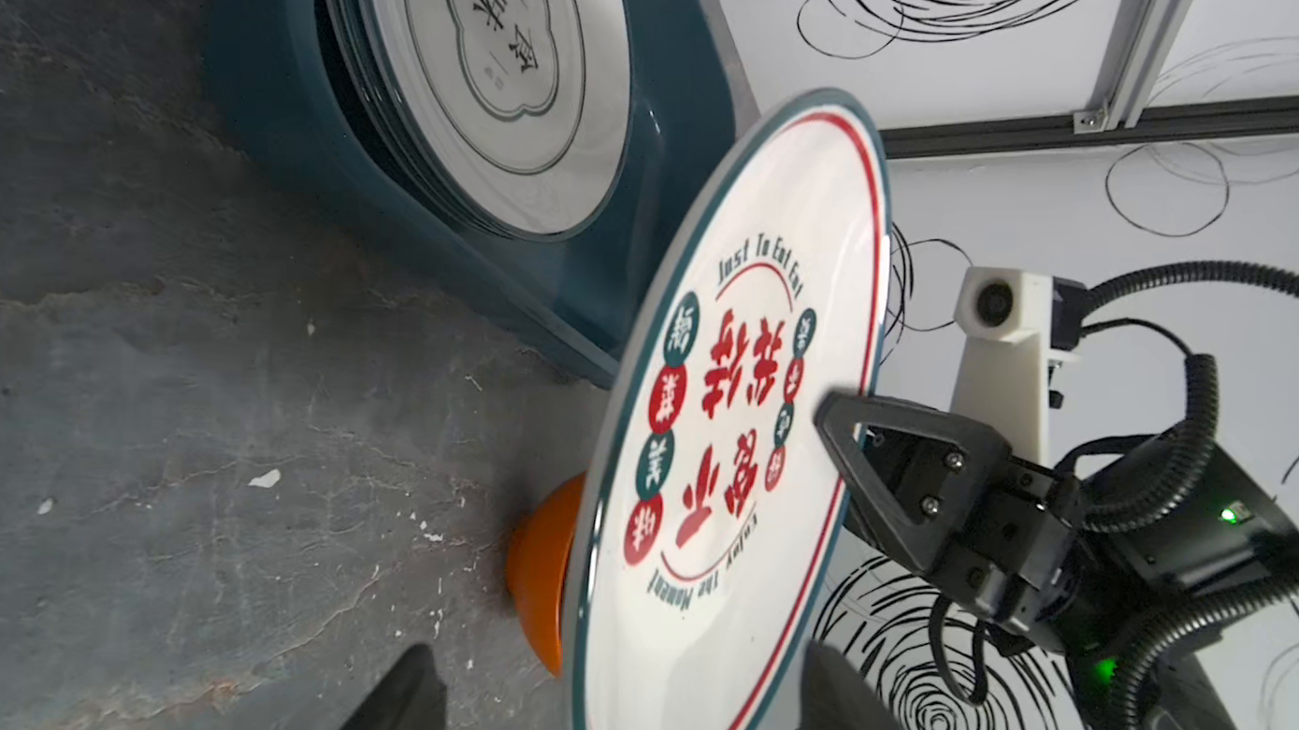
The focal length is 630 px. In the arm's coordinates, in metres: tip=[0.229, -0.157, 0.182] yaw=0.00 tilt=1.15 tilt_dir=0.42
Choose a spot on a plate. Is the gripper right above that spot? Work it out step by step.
Plate: pixel (714, 488)
Going straight down, the gripper lands at: (31, 490)
Gap right in the image ~ 0.108 m
Gap up in the image ~ -0.011 m
Image right, in the arm's axes = (cos(yaw), sin(yaw)) = (cos(0.00), sin(0.00)) = (1.000, 0.000)
Image up, in the arm's axes = (-sin(yaw), cos(yaw)) = (0.000, 1.000)
Move = gap right * image right + gap up * image up = 0.108 * (1.000, 0.000) + (-0.011) * (0.000, 1.000) = (0.108, -0.011) m
New position = tip + move = (0.229, -0.157) + (0.108, -0.011) = (0.337, -0.168) m
Length of the move = sqrt(0.108**2 + (-0.011)**2) = 0.109 m
Lined up (within 0.02 m)? 0.109 >= 0.02, so no
